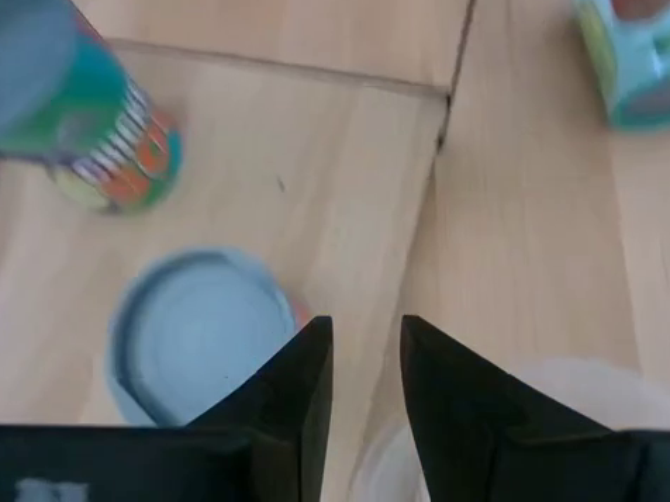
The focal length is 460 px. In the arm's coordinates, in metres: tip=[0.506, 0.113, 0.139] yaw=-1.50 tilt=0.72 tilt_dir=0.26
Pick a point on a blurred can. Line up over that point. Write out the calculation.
Blurred can: pixel (44, 100)
Going straight down, the gripper lands at: (380, 371)
Offset right in the image: about -0.103 m
Offset up in the image: about 0.079 m
Image right, in the arm's axes = (cos(yaw), sin(yaw)) = (cos(-1.50), sin(-1.50)) = (0.071, -0.997)
Image up, in the arm's axes = (-sin(yaw), cos(yaw)) = (0.997, 0.071)
Move = offset right * image right + offset up * image up = -0.103 * (0.071, -0.997) + 0.079 * (0.997, 0.071) = (0.071, 0.108) m
New position = tip + move = (0.506, 0.113) + (0.071, 0.108) = (0.577, 0.221) m
Length of the move = sqrt(0.071^2 + 0.108^2) = 0.129 m
Lined up before the move (within 0.02 m)? 0.129 >= 0.02, so no
